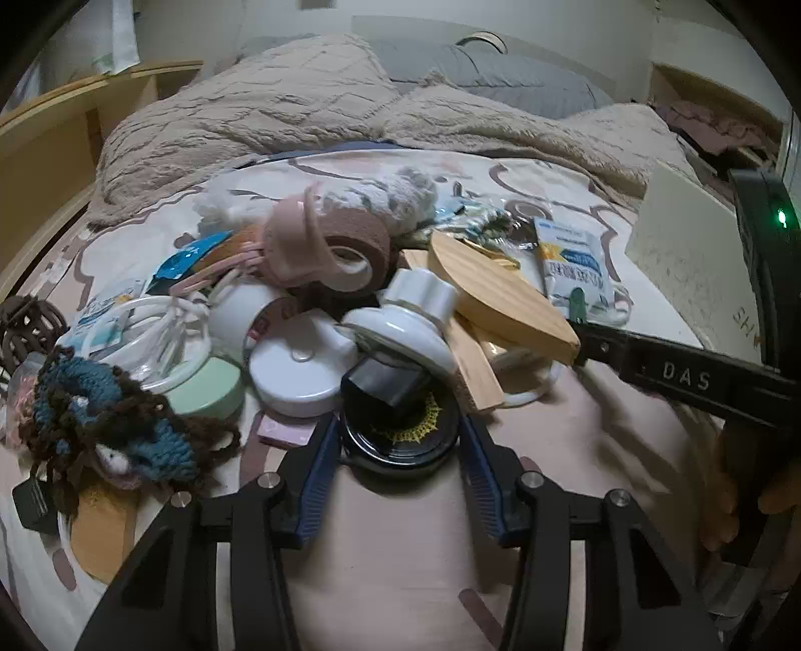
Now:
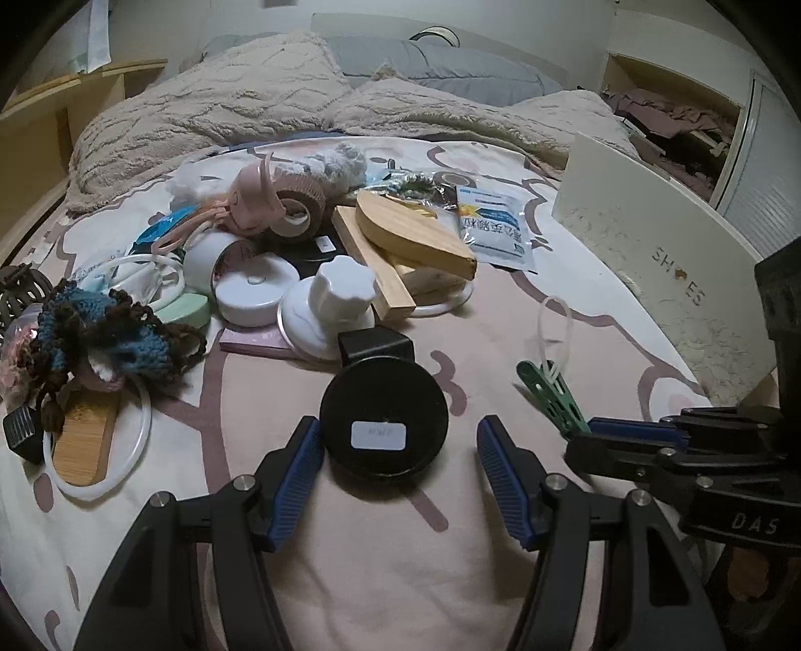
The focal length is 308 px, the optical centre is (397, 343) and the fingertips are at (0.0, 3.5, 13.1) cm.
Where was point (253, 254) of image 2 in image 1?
[298, 310]
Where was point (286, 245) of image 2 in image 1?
[340, 300]
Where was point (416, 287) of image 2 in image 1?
[500, 366]
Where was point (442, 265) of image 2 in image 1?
[540, 348]
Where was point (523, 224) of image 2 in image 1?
[603, 268]
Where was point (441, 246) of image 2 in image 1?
[541, 325]
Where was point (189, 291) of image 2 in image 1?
[217, 354]
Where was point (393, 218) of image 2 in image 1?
[478, 278]
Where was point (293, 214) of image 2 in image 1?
[348, 258]
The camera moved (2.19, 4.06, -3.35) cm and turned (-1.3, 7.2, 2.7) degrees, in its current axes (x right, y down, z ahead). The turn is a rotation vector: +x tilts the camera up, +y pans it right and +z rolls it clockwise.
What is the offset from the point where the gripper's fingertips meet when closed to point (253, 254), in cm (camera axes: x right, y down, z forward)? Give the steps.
In image 1: (298, 310)
Lens distortion: too large to triangulate
Depth: about 17.9 cm
Right of the camera: about -9.4 cm
Down from the camera: about -5.8 cm
From the fingertips = (right, down, depth) - fingertips = (-9.4, -5.8, 17.9) - (0.0, 3.5, 13.1) = (-9.4, -9.3, 4.8) cm
Would the fingertips close on that exact spot? no
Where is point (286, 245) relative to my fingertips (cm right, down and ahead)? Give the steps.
In image 1: (340, 300)
Lens distortion: too large to triangulate
Depth: about 19.0 cm
Right of the camera: about -7.5 cm
Down from the camera: about -6.6 cm
From the fingertips = (right, down, depth) - fingertips = (-7.5, -6.6, 19.0) - (0.0, 3.5, 13.1) = (-7.5, -10.1, 5.9) cm
Would the fingertips close on that exact spot? no
